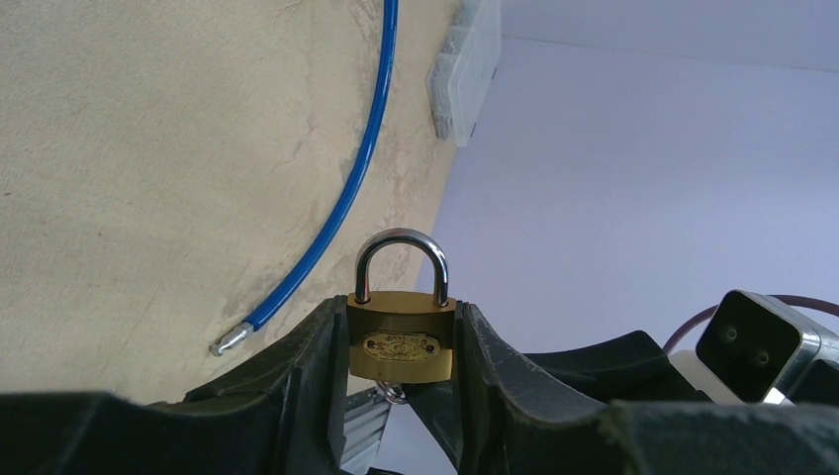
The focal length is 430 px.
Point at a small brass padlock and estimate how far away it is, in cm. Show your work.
Pixel: (400, 322)
Opposite edges: (347, 305), (455, 305)
Size in pixels = 455 - 347 = 108 px
Actual size ≈ 3.4 cm
Distance from the camera = focal length * actual size / size in pixels = 430 * 3.4 / 108 = 13.5 cm
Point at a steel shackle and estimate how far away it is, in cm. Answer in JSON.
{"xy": [400, 235], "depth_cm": 13.2}
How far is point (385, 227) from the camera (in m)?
0.537
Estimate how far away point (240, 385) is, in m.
0.076
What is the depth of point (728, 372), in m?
0.198
